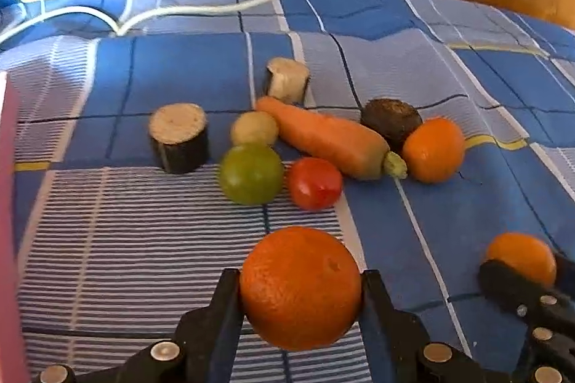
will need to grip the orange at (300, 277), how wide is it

Approx. 3.6 cm.

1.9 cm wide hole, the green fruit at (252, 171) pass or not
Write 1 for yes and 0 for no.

0

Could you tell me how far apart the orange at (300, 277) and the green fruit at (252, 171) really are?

Approx. 9.4 cm.

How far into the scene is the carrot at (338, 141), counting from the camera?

Approx. 21.3 cm.

